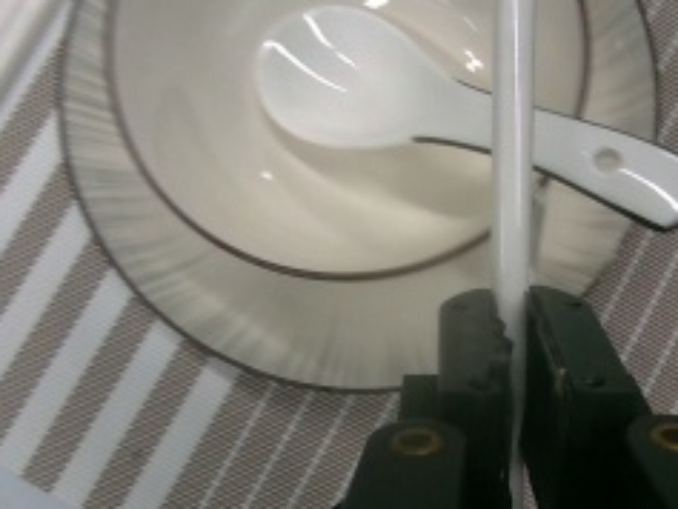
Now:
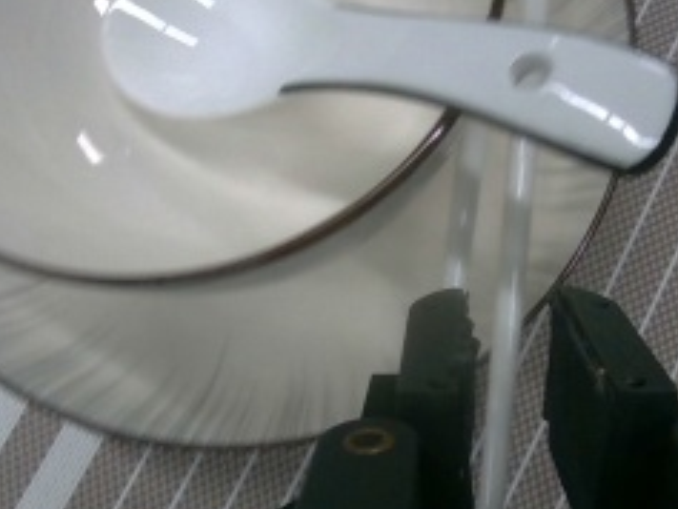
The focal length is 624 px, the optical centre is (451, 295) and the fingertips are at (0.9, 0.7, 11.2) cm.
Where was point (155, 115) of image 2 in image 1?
[292, 137]
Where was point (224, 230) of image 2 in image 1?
[342, 227]
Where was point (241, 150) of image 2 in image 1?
[355, 168]
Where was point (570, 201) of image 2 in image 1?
[604, 221]
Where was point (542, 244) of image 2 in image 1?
[578, 252]
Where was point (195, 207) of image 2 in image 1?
[322, 209]
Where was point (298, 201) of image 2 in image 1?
[401, 210]
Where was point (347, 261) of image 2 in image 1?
[444, 269]
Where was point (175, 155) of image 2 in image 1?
[303, 167]
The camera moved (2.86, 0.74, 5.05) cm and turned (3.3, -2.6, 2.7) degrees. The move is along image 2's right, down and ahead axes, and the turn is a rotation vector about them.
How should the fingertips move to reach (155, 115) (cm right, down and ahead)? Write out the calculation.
Match in image 1: (292, 137)
Lens distortion: small
Without the rotation = (292, 137) rotated by (-3.3, 2.6, -2.7) degrees = (317, 183)
Shift in x = 317 − 155 = 162 px
Pixels from centre = 317 − 451 = -134 px
Depth = (focal length × move right − pixels from centre × move ahead) / shift = (624 × 2.86 − (-134) × 5.05) / 162 = (1784.64 − (-676.7)) / 162 = 2461.34 / 162 = 15.2 cm
Right of the camera = (x − centre x) × depth / focal length = (155 − 451) × 15.2 / 624 = -7.2 cm
Down from the camera = (y − centre y) × depth / focal length = (115 − 295) × 15.2 / 624 = -4.4 cm
Offset = (right, down, depth) − fingertips = (-7.2, -4.4, 15.2) − (0.9, 0.7, 11.2) = (-8.1, -5.1, 4.0) cm
Would the fingertips close on that exact spot? no
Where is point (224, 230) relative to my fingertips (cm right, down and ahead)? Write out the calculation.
Match in image 1: (342, 227)
Lens distortion: small
Without the rotation = (342, 227) rotated by (-3.3, 2.6, -2.7) degrees = (369, 268)
Shift in x = 369 − 224 = 145 px
Pixels from centre = 369 − 451 = -82 px
Depth = (focal length × move right − pixels from centre × move ahead) / shift = (624 × 2.86 − (-82) × 5.05) / 145 = (1784.64 − (-414.1)) / 145 = 2198.74 / 145 = 15.2 cm
Right of the camera = (x − centre x) × depth / focal length = (224 − 451) × 15.2 / 624 = -5.5 cm
Down from the camera = (y − centre y) × depth / focal length = (230 − 295) × 15.2 / 624 = -1.6 cm
Offset = (right, down, depth) − fingertips = (-5.5, -1.6, 15.2) − (0.9, 0.7, 11.2) = (-6.4, -2.3, 4.0) cm
Would the fingertips close on that exact spot? no
